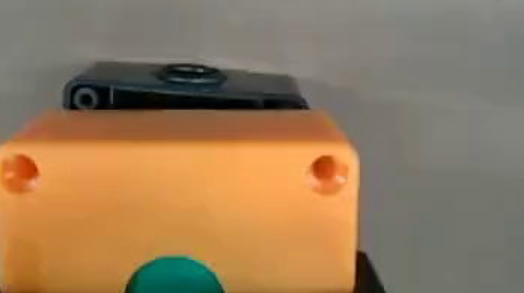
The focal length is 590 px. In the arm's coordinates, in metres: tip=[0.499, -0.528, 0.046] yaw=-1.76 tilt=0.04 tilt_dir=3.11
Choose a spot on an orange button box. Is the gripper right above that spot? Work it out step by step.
Orange button box: at (173, 265)
Going straight down, the gripper lands at: (187, 264)
Gap right in the image ≈ -0.001 m
Gap up in the image ≈ 0.015 m
Image right, in the arm's axes = (cos(yaw), sin(yaw)) = (cos(-1.76), sin(-1.76)) = (-0.188, -0.982)
Image up, in the arm's axes = (-sin(yaw), cos(yaw)) = (0.982, -0.188)
Move = gap right * image right + gap up * image up = -0.001 * (-0.188, -0.982) + 0.015 * (0.982, -0.188) = (0.015, -0.002) m
Goal = tip + move = (0.499, -0.528) + (0.015, -0.002) = (0.514, -0.530) m
Length of the move = sqrt(0.015^2 + (-0.002)^2) = 0.015 m
Lined up (within 0.02 m)? 0.015 < 0.02, so yes
